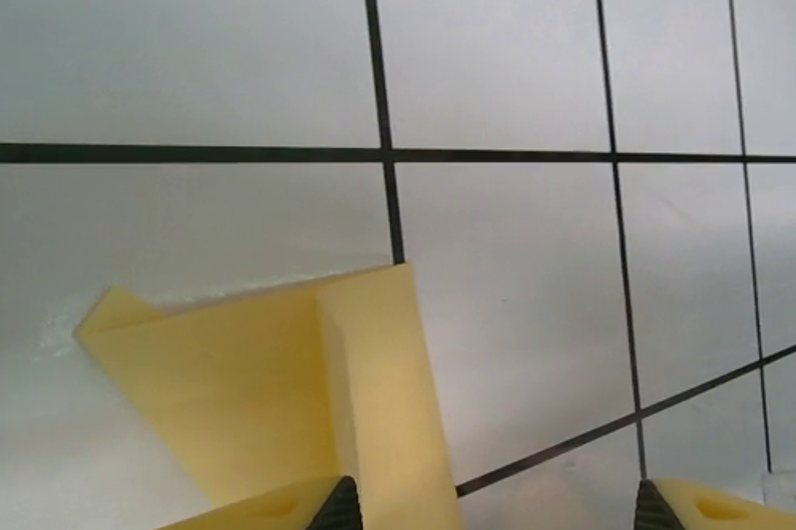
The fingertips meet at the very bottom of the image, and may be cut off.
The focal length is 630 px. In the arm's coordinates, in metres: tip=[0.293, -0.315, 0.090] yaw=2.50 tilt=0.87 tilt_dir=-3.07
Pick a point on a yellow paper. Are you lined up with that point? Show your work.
Yellow paper: at (274, 389)
Going straight down, the gripper lands at: (276, 433)
Offset right in the image ~ -0.001 m
Offset up in the image ~ 0.011 m
Image right, in the arm's axes = (cos(yaw), sin(yaw)) = (cos(2.50), sin(2.50)) = (-0.801, 0.598)
Image up, in the arm's axes = (-sin(yaw), cos(yaw)) = (-0.598, -0.801)
Move = offset right * image right + offset up * image up = -0.001 * (-0.801, 0.598) + 0.011 * (-0.598, -0.801) = (-0.006, -0.009) m
Goal = tip + move = (0.293, -0.315) + (-0.006, -0.009) = (0.287, -0.324) m
Length of the move = sqrt((-0.006)**2 + (-0.009)**2) = 0.011 m
Lined up (within 0.02 m)? 0.011 < 0.02, so yes
